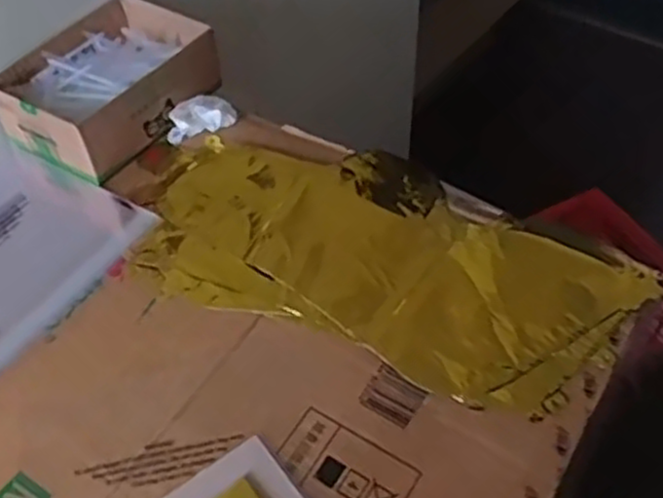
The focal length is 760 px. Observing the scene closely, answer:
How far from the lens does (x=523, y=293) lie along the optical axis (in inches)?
24.26

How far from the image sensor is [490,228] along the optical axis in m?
0.662

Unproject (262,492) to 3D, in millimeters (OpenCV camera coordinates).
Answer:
(-45, 160, 499)

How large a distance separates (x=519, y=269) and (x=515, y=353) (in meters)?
0.083

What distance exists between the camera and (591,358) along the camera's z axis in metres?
0.576

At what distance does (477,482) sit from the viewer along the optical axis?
1.695 feet

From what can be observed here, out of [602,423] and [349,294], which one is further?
[602,423]

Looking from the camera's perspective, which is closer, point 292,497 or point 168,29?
point 292,497

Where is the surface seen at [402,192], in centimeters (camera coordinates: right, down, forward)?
(6.4, -5.1, 68.7)

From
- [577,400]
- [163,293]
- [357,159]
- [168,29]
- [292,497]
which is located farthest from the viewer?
[168,29]

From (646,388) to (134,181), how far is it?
615 mm

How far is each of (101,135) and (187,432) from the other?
11.48 inches

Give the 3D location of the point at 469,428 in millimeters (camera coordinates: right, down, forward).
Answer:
(98, 127, 541)

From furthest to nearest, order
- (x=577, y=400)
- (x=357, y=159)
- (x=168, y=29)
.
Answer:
(x=168, y=29) → (x=357, y=159) → (x=577, y=400)

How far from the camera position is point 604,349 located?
0.579 metres

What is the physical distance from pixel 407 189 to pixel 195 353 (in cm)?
24.6

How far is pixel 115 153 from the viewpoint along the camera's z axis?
0.693m

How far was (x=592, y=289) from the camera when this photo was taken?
2.048 feet

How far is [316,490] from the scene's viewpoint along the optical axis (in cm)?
50.7

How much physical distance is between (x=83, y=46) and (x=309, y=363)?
42.2cm

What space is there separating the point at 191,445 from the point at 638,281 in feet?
1.257

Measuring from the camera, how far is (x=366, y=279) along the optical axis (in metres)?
0.610

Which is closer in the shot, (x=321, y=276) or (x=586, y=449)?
(x=321, y=276)
